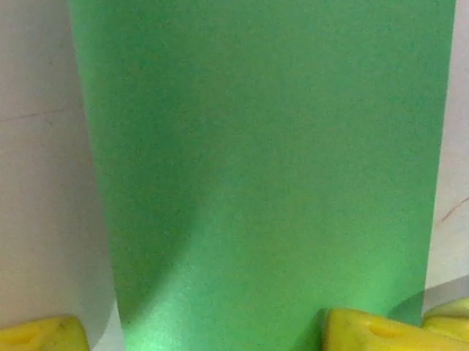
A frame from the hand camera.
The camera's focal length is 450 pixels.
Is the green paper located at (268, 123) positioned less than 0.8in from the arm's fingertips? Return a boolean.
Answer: false
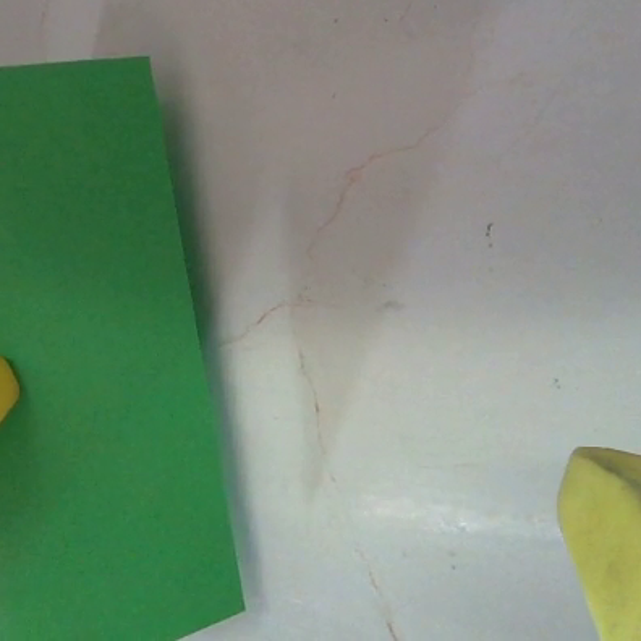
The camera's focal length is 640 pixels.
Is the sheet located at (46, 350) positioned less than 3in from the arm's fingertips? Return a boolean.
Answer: false
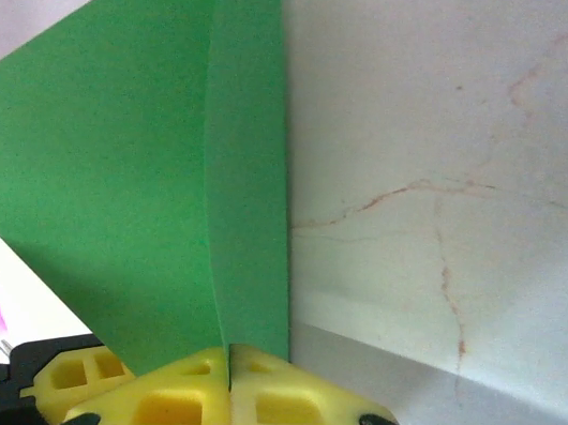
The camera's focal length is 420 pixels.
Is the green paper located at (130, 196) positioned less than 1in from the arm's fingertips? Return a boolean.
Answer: false
